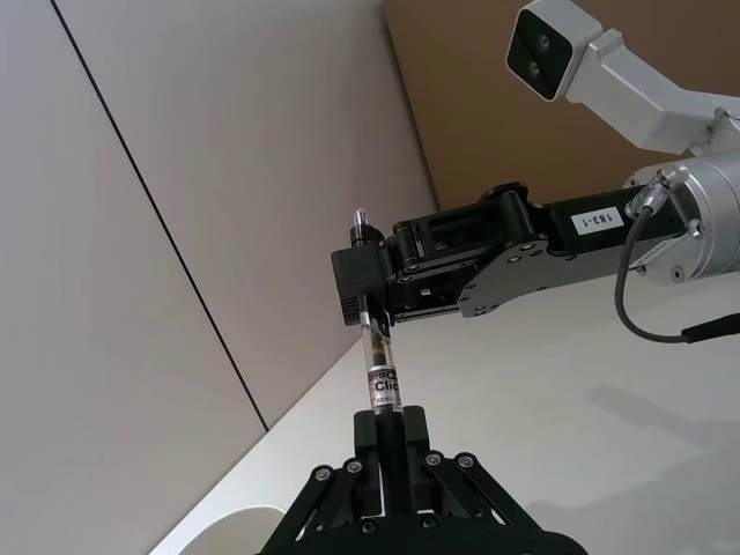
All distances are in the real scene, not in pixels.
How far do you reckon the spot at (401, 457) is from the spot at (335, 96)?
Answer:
~70.8 cm
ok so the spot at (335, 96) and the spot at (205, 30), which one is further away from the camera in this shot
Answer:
The spot at (335, 96)
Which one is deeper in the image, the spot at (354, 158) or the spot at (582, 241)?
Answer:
The spot at (354, 158)
